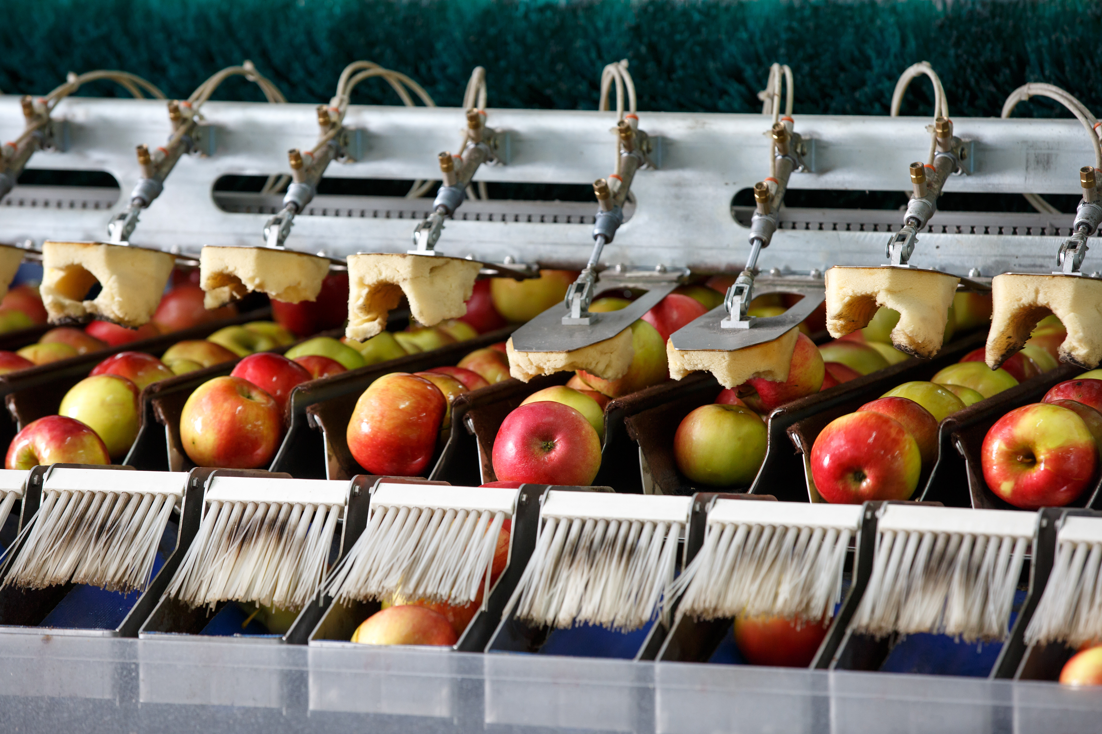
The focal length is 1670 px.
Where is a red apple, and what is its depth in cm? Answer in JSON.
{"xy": [547, 446], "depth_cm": 120.9}
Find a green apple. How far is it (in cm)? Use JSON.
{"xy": [928, 397], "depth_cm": 123.5}
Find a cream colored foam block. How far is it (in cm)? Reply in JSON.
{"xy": [410, 280], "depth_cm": 124.5}
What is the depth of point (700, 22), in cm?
156.9
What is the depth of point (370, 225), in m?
1.460
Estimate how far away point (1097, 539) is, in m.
0.991
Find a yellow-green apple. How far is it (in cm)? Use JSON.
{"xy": [1038, 457], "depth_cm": 112.0}
